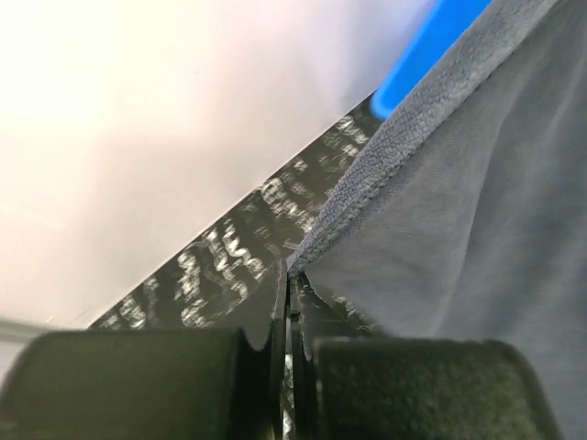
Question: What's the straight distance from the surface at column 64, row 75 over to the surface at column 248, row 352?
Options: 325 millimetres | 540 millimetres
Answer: 540 millimetres

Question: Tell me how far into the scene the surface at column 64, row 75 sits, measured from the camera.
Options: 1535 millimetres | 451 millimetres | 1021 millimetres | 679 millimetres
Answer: 451 millimetres

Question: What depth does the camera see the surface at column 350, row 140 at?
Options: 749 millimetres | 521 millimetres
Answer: 749 millimetres

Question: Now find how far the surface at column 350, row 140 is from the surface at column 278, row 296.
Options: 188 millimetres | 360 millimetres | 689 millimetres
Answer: 689 millimetres

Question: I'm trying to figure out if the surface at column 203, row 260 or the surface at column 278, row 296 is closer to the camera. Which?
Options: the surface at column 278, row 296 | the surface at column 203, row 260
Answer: the surface at column 278, row 296

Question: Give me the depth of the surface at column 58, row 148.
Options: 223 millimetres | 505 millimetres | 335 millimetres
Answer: 505 millimetres

